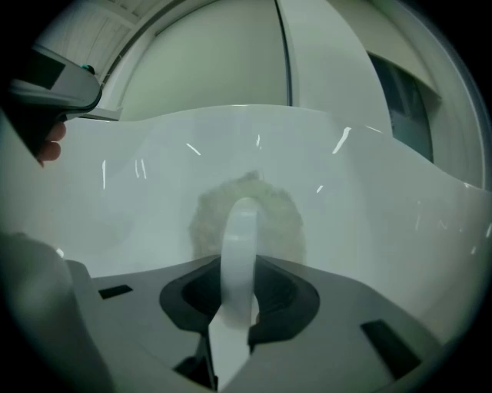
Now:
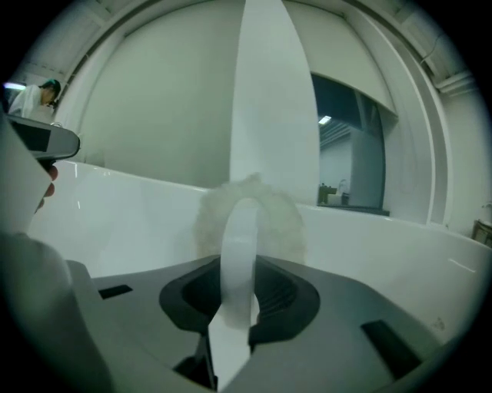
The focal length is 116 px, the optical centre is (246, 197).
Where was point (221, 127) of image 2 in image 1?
[266, 94]
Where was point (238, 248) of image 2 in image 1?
moved
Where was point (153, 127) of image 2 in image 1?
[192, 100]
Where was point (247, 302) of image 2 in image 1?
on the gripper
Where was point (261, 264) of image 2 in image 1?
on the gripper
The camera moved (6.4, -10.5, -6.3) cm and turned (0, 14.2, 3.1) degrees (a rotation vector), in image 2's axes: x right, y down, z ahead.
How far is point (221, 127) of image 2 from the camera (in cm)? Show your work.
In image 1: (266, 94)
Lens distortion: too large to triangulate
Depth ≈ 40.3 cm
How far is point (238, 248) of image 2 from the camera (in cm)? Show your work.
In image 1: it moved, so can't triangulate
Depth ≈ 9.0 cm
